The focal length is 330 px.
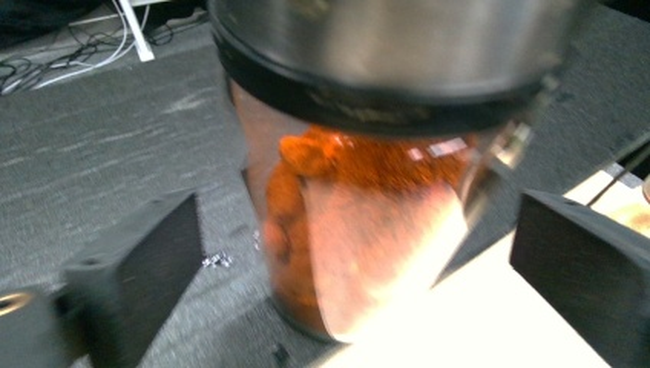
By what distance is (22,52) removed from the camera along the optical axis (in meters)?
1.80

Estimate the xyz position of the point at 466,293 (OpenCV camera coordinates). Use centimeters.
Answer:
(16.1, 12.4, 37.1)

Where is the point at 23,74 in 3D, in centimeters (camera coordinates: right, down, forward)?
(-153.3, -55.8, 168.7)

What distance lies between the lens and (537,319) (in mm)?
354

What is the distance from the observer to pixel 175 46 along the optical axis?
1.93m

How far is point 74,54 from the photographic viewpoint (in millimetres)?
1815

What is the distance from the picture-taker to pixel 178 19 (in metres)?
2.13

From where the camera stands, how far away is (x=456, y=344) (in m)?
0.34

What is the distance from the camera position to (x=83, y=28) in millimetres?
1877

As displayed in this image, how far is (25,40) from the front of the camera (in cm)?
176.5

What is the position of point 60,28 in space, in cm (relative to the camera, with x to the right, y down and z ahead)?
(-144.9, -85.5, 181.6)

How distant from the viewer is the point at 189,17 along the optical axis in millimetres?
2164
